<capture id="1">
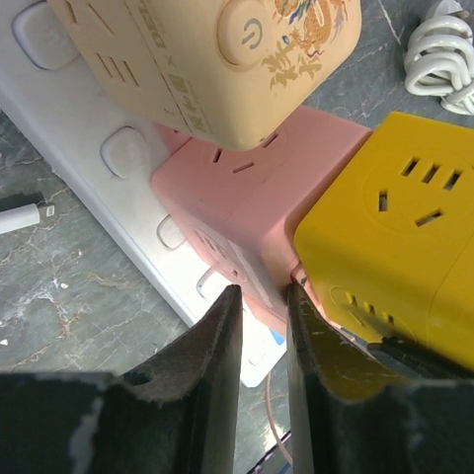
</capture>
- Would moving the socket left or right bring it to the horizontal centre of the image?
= left
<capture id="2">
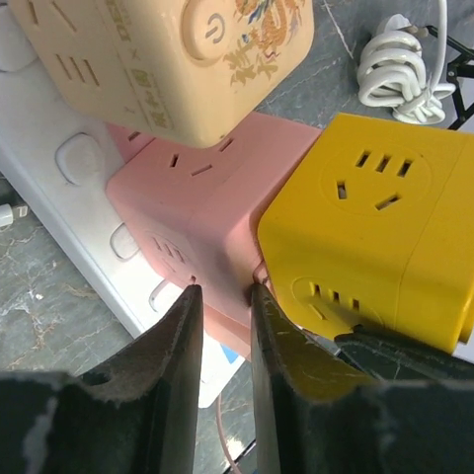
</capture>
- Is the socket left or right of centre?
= right
